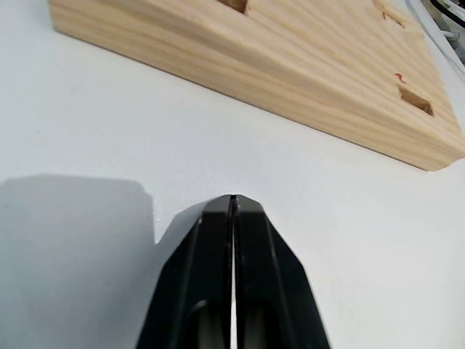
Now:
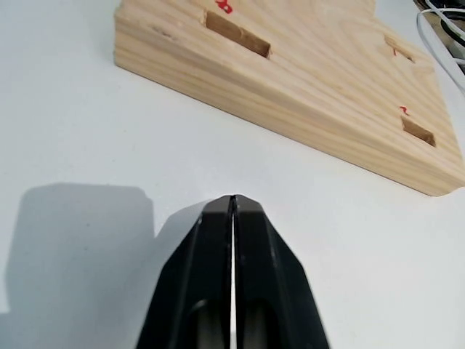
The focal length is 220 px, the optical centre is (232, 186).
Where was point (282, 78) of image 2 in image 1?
[264, 38]
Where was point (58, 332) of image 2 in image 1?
out of view
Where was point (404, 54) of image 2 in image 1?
[393, 19]
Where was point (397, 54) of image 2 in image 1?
[386, 18]
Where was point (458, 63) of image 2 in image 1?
[446, 36]
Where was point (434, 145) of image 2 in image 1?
[431, 114]
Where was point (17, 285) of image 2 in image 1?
out of view
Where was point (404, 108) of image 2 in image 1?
[399, 75]
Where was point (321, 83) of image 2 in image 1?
[310, 46]
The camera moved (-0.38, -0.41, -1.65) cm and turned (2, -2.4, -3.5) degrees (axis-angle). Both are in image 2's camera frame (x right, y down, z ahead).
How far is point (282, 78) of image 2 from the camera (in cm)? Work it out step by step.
In image 1: (264, 38)
Lens distortion: small
Without the rotation = (264, 38) rotated by (-2, 2.4, 3.5) degrees = (281, 50)
Parallax in y = 50 - 78 = -28 px
Pixels from centre = 50 - 186 = -136 px
Depth = (focal length * move down - pixels from centre * move ahead) / parallax = (220 * (-0.41) - (-136) * (-1.65)) / (-28) = (-90.2 - 224.4) / (-28) = -314.6 / (-28) = 11.2 cm
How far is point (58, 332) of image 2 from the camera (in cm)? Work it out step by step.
In image 1: out of view, so can't triangulate
Depth by eye: about 7.3 cm
